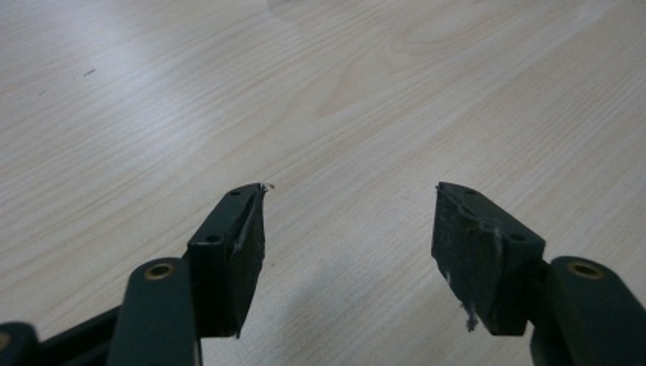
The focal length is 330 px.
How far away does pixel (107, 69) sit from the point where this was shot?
23.7cm

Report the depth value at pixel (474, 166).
16.0cm

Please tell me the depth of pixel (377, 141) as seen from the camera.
17.6cm

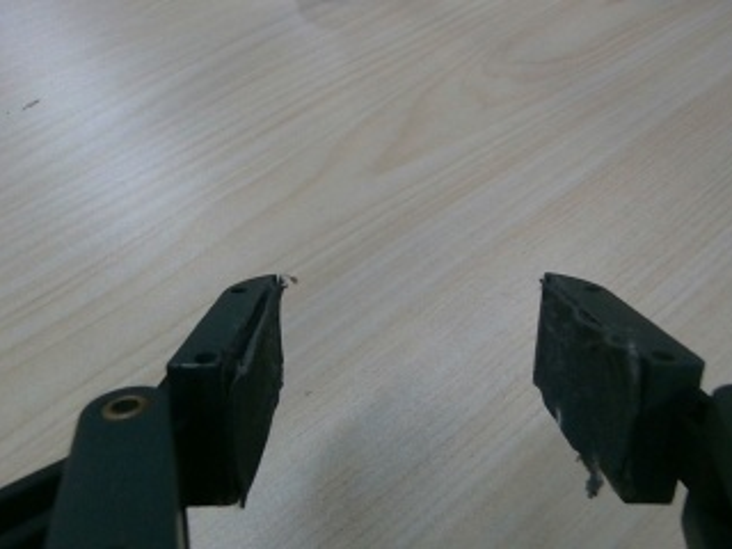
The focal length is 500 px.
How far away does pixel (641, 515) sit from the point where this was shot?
10.9cm

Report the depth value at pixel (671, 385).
6.7cm

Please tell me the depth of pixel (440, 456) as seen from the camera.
12.9cm

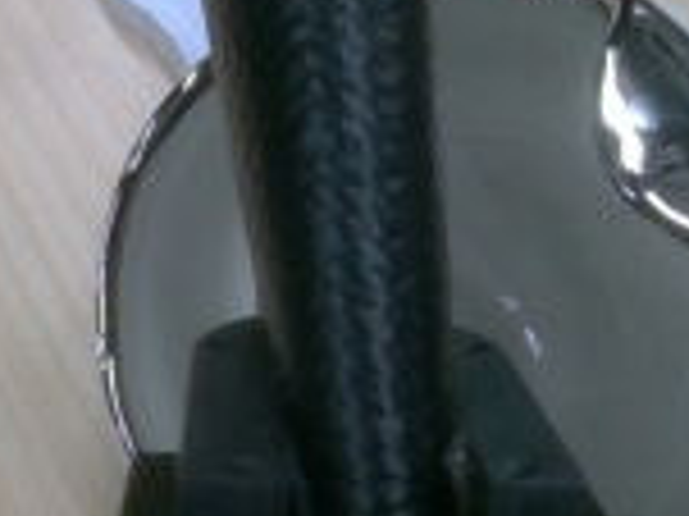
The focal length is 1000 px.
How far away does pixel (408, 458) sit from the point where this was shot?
8.4cm

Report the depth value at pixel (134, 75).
28.0cm

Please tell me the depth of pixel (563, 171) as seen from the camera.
17.0cm

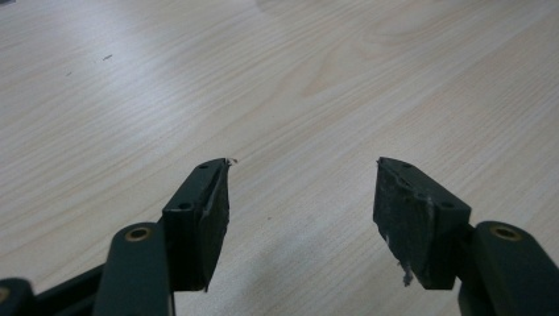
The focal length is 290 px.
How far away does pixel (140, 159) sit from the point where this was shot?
17.6cm

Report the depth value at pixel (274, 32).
24.0cm

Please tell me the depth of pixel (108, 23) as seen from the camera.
27.9cm

